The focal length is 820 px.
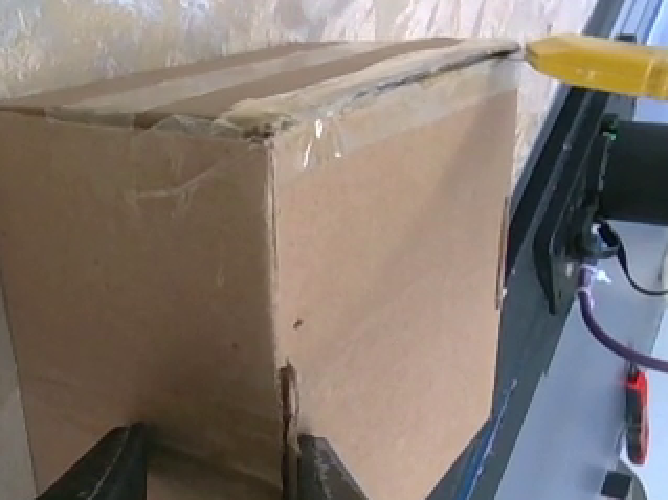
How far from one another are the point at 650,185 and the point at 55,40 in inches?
17.02

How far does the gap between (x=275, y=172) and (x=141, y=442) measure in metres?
0.051

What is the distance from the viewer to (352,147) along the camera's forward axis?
0.442 feet

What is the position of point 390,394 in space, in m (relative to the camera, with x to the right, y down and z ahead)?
(0.011, 0.029, 0.165)

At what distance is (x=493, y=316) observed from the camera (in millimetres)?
217

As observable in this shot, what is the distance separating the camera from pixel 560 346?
56.7 centimetres

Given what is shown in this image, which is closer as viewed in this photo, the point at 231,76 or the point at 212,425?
the point at 212,425

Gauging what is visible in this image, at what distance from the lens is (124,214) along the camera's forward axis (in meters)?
0.126

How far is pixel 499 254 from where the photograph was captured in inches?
8.35

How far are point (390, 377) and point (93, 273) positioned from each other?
2.49 inches

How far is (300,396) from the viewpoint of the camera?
0.434 ft

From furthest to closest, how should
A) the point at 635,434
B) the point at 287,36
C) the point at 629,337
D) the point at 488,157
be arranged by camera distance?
the point at 635,434 > the point at 629,337 > the point at 287,36 > the point at 488,157

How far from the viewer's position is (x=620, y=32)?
59.0cm

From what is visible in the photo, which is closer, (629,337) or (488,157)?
(488,157)

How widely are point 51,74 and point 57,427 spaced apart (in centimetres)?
6.8

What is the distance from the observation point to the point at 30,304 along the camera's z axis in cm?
14.5

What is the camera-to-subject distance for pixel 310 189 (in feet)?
0.408

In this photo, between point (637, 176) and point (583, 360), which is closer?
point (637, 176)

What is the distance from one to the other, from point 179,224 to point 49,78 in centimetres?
5.1

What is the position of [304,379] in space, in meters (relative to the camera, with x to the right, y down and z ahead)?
(-0.005, 0.021, 0.132)

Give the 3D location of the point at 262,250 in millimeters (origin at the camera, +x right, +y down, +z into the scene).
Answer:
(-10, 0, 117)

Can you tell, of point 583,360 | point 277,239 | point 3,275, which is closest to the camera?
point 277,239
